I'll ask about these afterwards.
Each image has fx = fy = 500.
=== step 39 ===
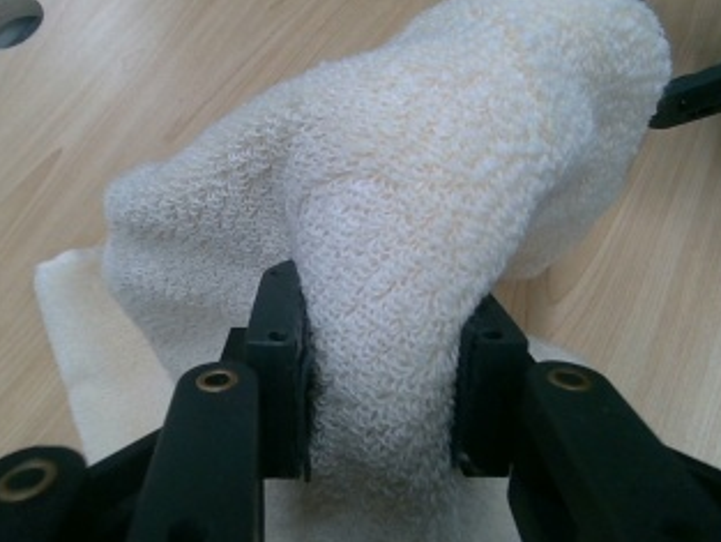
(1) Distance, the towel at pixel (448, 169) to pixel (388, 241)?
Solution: 0.015 metres.
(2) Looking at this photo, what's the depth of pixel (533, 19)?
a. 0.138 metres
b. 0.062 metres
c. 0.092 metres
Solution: c
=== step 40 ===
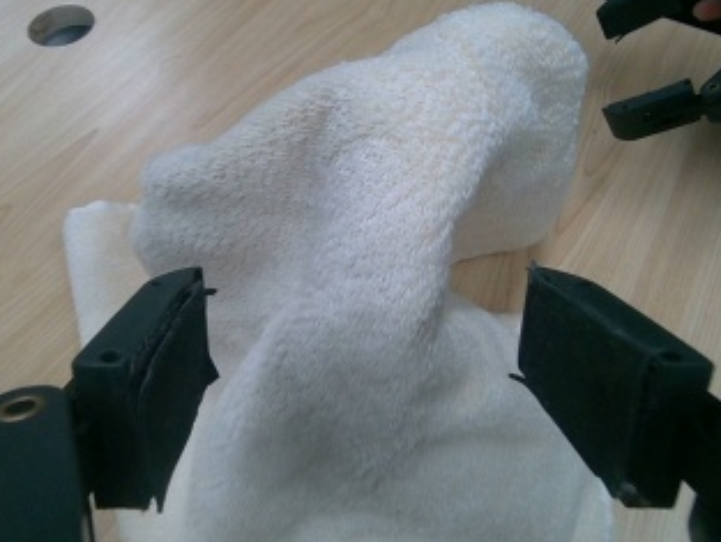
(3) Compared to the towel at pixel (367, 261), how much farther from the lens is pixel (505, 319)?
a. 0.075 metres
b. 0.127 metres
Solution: b
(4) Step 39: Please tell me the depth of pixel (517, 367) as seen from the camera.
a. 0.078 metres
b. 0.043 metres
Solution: a
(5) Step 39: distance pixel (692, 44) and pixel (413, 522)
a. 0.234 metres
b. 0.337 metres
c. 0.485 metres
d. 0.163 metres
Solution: b
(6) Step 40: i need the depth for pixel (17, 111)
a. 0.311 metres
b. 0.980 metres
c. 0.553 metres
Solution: a
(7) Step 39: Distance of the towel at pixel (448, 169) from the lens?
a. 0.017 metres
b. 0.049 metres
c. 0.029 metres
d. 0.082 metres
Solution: d
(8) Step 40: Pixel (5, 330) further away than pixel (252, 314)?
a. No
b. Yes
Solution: b
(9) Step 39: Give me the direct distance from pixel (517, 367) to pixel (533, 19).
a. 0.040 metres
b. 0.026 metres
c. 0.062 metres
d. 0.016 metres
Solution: c
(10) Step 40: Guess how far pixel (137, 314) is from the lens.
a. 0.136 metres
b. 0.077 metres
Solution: b
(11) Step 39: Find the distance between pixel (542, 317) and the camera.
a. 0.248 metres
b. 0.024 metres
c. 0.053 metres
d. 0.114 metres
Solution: a
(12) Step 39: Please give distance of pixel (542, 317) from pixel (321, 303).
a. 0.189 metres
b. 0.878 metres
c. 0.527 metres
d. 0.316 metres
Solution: a
